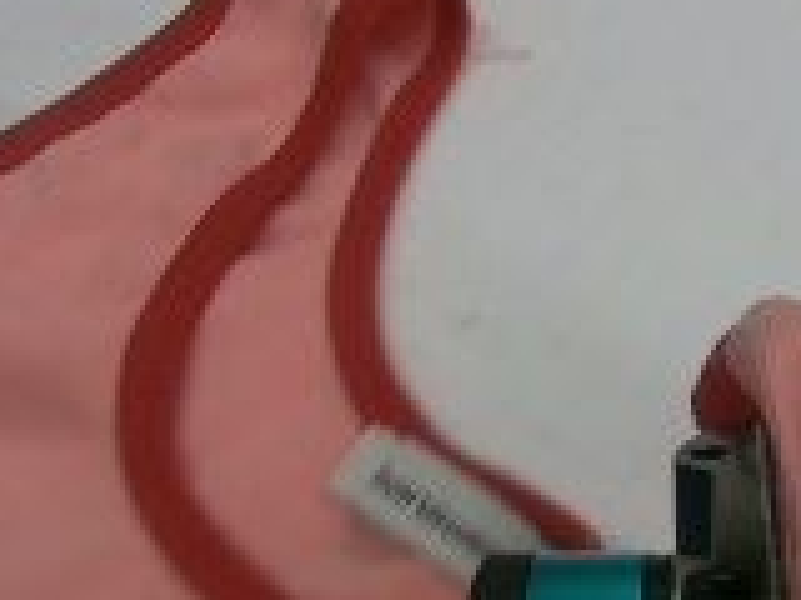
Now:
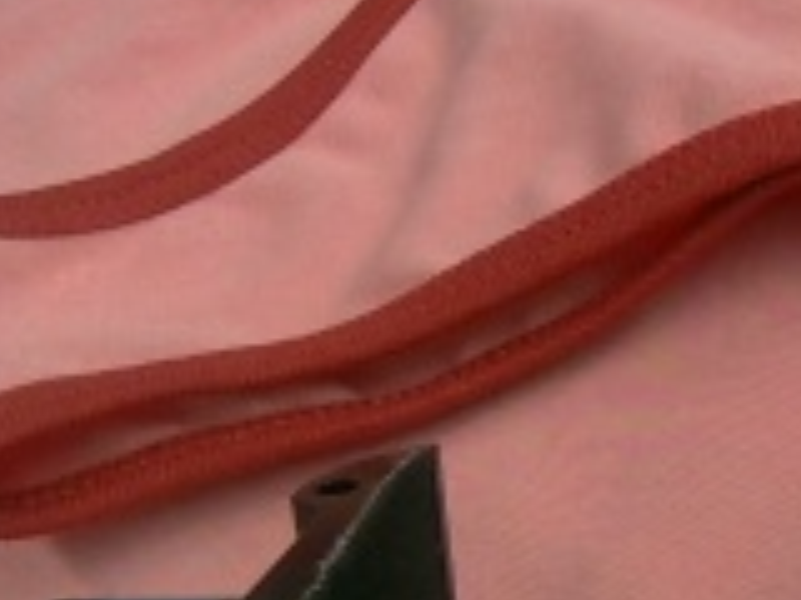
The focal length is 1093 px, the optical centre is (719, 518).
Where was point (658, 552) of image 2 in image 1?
out of view
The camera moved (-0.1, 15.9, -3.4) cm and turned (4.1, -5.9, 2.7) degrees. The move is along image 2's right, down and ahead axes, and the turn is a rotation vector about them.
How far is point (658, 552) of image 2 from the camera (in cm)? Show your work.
In image 1: out of view, so can't triangulate
Depth by eye ≈ 12.3 cm
